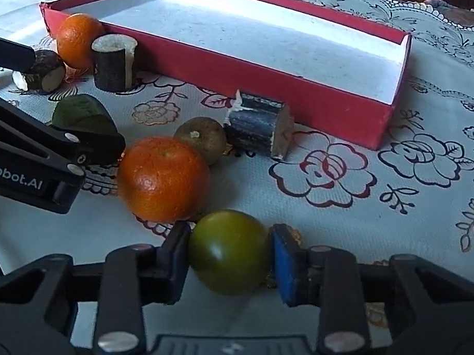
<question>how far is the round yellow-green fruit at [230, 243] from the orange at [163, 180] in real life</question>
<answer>roughly 2.0 inches</answer>
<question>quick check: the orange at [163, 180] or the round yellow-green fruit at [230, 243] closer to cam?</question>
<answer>the round yellow-green fruit</answer>
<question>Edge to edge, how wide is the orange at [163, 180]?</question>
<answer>roughly 1.7 inches</answer>
